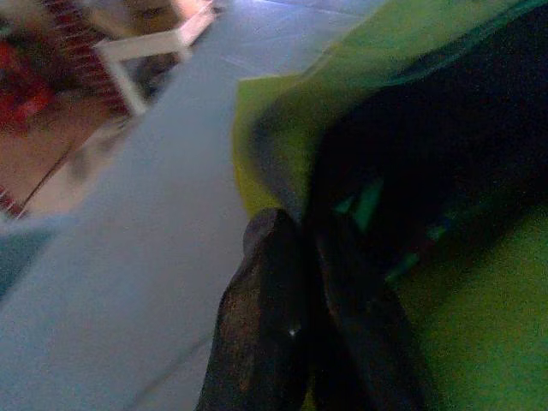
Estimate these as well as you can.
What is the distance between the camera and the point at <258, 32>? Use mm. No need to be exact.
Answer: 354
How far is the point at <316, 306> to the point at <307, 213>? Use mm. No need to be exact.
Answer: 24
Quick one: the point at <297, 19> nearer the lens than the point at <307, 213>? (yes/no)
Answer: no
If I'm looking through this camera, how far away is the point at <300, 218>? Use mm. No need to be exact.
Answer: 82
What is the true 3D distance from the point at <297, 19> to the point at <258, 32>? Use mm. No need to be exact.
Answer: 44
